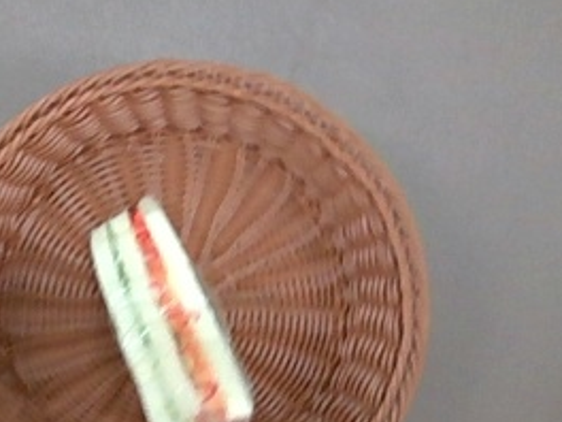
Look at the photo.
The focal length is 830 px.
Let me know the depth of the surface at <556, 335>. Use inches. approximately 22.3 in
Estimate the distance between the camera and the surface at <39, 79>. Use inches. approximately 19.6 in
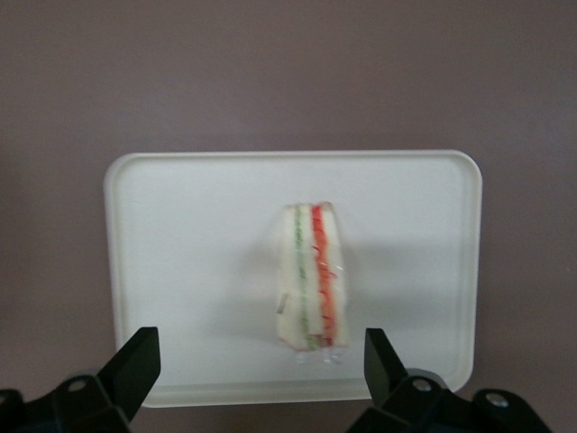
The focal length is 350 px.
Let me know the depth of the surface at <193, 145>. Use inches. approximately 13.8 in
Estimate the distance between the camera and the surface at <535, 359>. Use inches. approximately 15.4 in
